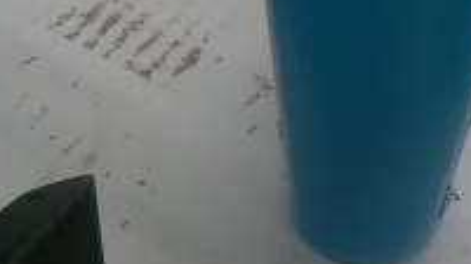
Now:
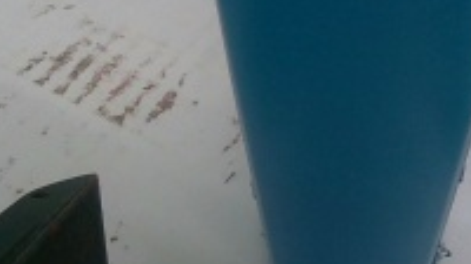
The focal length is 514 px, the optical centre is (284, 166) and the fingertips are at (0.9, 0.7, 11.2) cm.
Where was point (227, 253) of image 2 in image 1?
[246, 199]
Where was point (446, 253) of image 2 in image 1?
[455, 197]
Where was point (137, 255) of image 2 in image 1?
[163, 199]
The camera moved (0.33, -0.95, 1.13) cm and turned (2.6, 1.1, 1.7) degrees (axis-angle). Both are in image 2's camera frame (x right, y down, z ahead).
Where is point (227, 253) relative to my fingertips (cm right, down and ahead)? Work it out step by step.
Same point in image 1: (246, 199)
Lens distortion: small
With the camera's turn undone = (246, 199) rotated by (-2.6, -1.1, -1.7) degrees = (237, 224)
Disparity in y = 224 - 253 = -29 px
Pixels from centre = 224 - 166 = 58 px
Depth = (focal length · move down - pixels from centre · move ahead) / disparity = (514 · (-0.95) - 58 · 1.13) / (-29) = (-488.3 - 65.54) / (-29) = -553.84 / (-29) = 19.1 cm
Right of the camera = (x - centre x) · depth / focal length = (227 - 284) · 19.1 / 514 = -2.1 cm
Down from the camera = (y - centre y) · depth / focal length = (253 - 166) · 19.1 / 514 = 3.2 cm
From the fingertips = (right, down, depth) - fingertips = (-2.1, 3.2, 19.1) - (0.9, 0.7, 11.2) = (-3.0, 2.5, 7.9) cm
If I closed now, would that point be between the fingertips? no
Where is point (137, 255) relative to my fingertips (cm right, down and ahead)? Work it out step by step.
Same point in image 1: (163, 199)
Lens distortion: small
With the camera's turn undone = (163, 199) rotated by (-2.6, -1.1, -1.7) degrees = (153, 226)
Disparity in y = 226 - 255 = -29 px
Pixels from centre = 226 - 166 = 60 px
Depth = (focal length · move down - pixels from centre · move ahead) / disparity = (514 · (-0.95) - 60 · 1.13) / (-29) = (-488.3 - 67.8) / (-29) = -556.1 / (-29) = 19.2 cm
Right of the camera = (x - centre x) · depth / focal length = (137 - 284) · 19.2 / 514 = -5.5 cm
Down from the camera = (y - centre y) · depth / focal length = (255 - 166) · 19.2 / 514 = 3.3 cm
From the fingertips = (right, down, depth) - fingertips = (-5.5, 3.3, 19.2) - (0.9, 0.7, 11.2) = (-6.4, 2.6, 8.0) cm
If I closed now, would that point be between the fingertips? no
